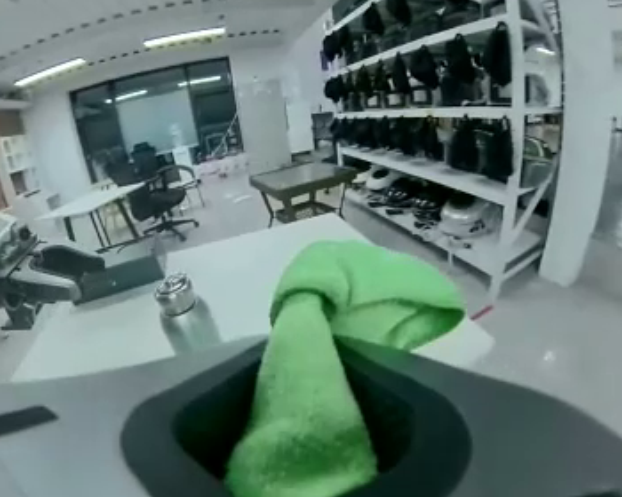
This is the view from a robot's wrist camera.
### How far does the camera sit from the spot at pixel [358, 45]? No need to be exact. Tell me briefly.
The spot at pixel [358, 45] sits about 2.0 m away.

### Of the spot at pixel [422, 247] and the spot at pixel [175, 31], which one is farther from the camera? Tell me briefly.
I'd go with the spot at pixel [175, 31].

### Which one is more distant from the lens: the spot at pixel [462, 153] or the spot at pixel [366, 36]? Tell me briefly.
I think the spot at pixel [366, 36].

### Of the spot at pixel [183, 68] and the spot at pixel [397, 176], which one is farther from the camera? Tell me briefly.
The spot at pixel [183, 68] lies farther out.

